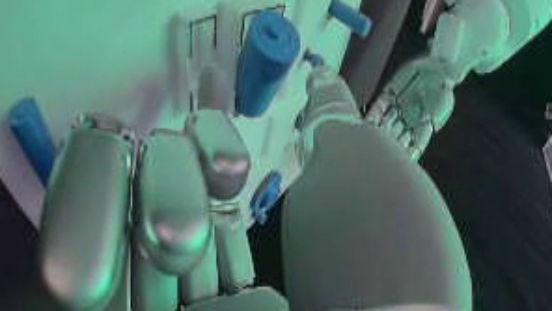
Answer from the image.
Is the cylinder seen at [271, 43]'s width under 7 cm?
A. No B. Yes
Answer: B
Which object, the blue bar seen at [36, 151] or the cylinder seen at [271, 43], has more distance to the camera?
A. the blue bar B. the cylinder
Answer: B
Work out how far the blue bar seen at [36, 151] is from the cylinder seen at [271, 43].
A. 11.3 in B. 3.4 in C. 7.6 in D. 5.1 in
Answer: D
